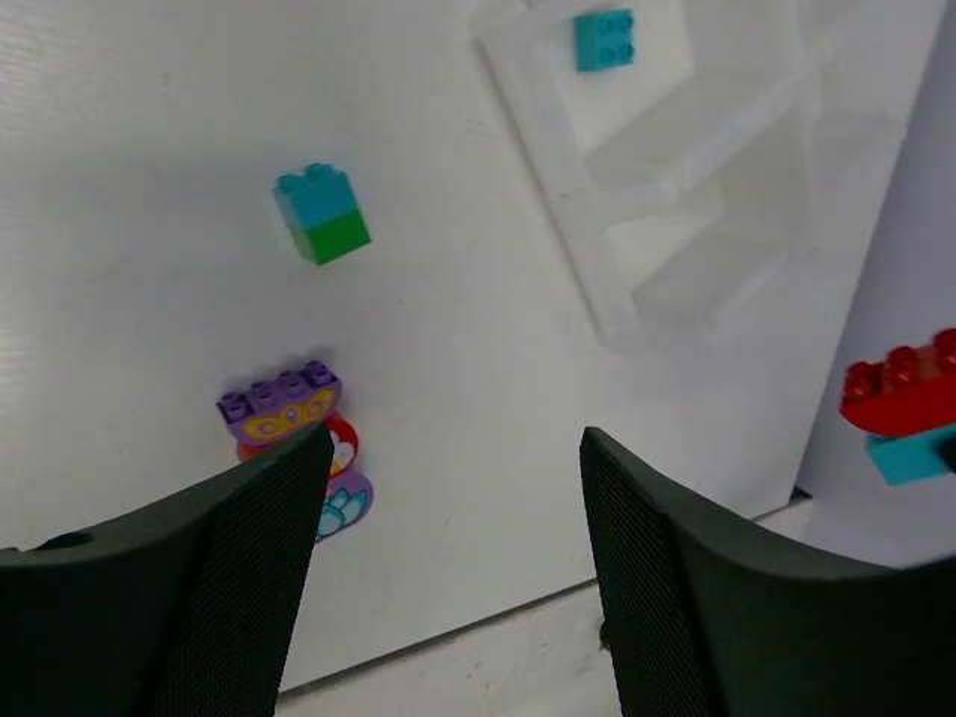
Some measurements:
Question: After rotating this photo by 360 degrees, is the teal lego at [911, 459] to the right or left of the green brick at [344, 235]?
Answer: right

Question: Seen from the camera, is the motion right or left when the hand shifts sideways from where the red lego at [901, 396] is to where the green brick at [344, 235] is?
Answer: left

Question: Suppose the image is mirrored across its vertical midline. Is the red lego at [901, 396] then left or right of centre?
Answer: left

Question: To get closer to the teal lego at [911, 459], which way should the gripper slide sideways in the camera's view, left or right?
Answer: right

